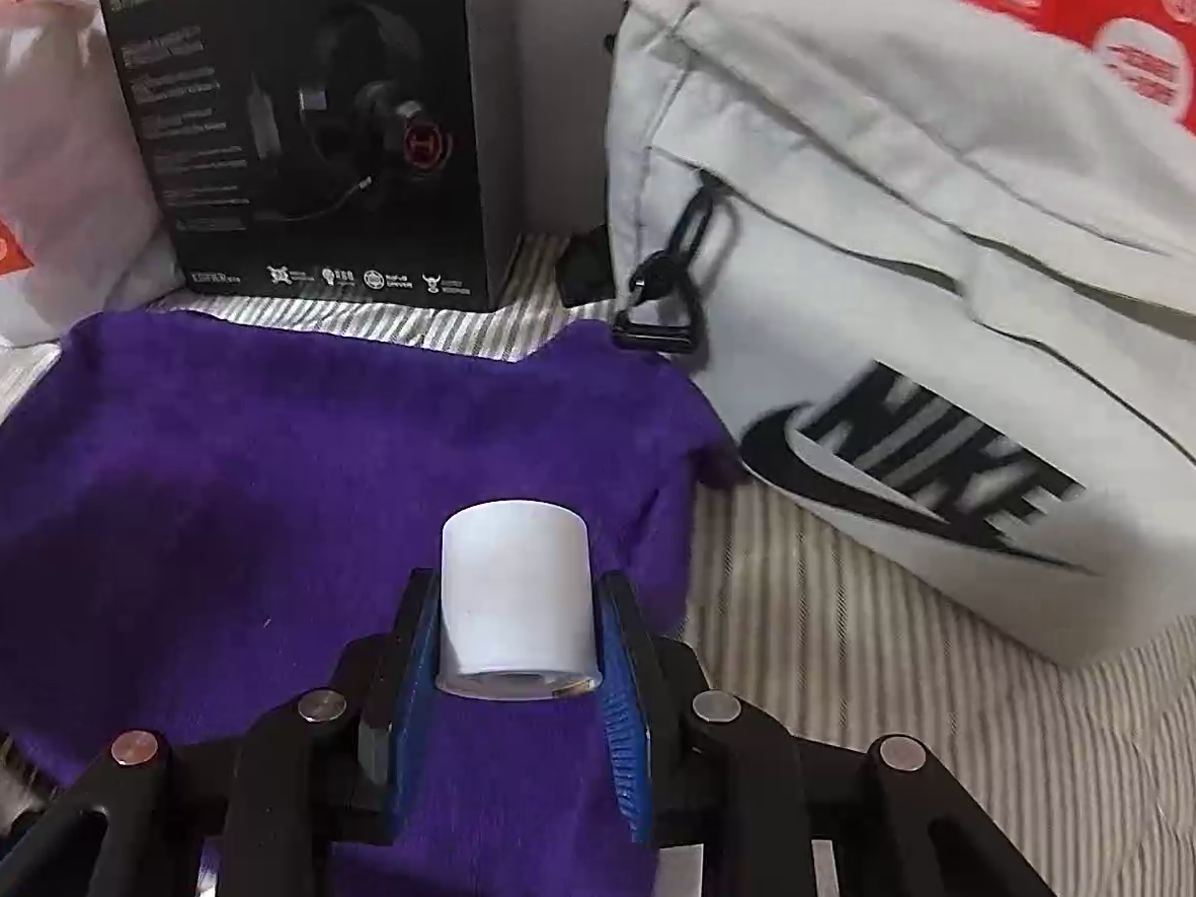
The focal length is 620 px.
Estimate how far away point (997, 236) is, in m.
0.15
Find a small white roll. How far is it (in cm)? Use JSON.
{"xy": [514, 574], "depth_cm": 10.3}
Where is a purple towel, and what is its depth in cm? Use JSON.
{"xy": [165, 546], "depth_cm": 23.3}
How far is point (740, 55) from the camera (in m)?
0.16
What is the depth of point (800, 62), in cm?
15.3
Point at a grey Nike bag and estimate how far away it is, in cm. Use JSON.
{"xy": [1010, 327], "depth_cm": 14.2}
